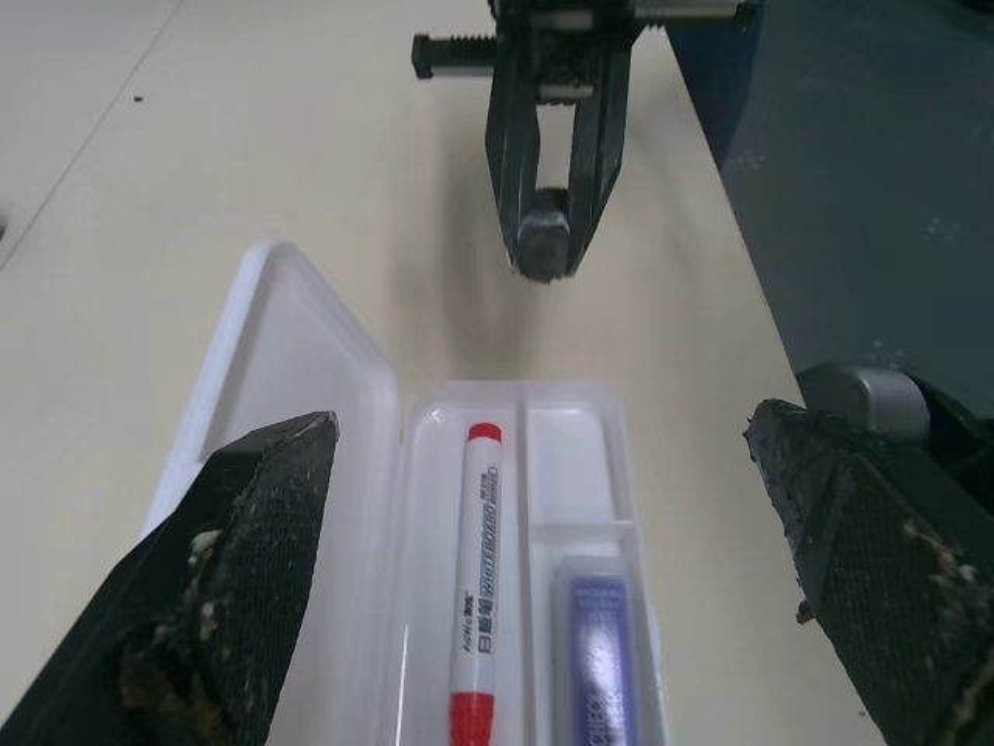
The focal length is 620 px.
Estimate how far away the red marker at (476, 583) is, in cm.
19.7
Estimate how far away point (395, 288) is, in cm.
27.3
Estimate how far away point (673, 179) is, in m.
0.321
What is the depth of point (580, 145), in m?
0.166
